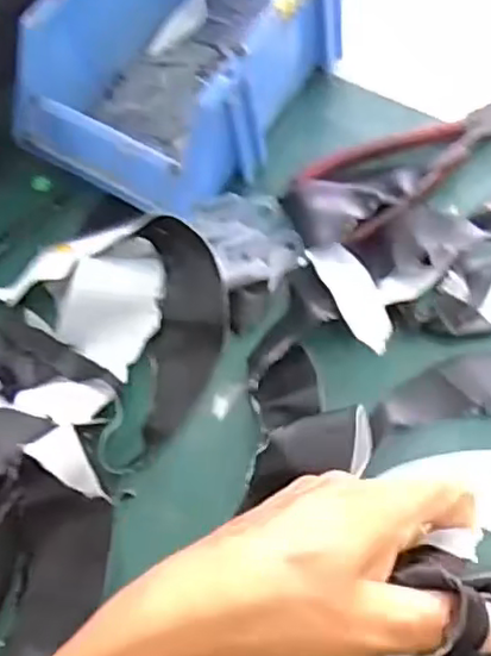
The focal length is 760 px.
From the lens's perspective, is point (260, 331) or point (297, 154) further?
point (297, 154)

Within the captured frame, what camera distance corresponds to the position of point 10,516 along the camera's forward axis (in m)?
0.339

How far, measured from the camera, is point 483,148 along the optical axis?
1.342 feet

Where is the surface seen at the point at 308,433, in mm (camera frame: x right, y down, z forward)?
(26, 44, 313)

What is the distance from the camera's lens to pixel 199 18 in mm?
468

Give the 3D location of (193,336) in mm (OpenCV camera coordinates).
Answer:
(-25, 4, 364)

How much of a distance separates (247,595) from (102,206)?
0.258 m

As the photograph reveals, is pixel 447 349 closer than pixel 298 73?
Yes

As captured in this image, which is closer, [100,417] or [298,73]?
[100,417]

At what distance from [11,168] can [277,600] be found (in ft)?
0.959

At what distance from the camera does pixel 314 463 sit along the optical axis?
1.013 ft

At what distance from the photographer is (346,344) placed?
0.361 metres

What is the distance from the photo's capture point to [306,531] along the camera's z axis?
0.833 feet

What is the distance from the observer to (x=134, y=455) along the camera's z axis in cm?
35.6

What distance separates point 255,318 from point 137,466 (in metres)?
0.091

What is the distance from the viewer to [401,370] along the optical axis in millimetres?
356

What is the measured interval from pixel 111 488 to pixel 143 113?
0.718 feet

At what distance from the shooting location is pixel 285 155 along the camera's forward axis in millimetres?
428

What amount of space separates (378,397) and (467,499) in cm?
7.7

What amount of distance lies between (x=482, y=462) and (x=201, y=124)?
0.666ft

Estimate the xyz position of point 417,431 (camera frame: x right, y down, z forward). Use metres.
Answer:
(0.079, 0.047, 0.344)
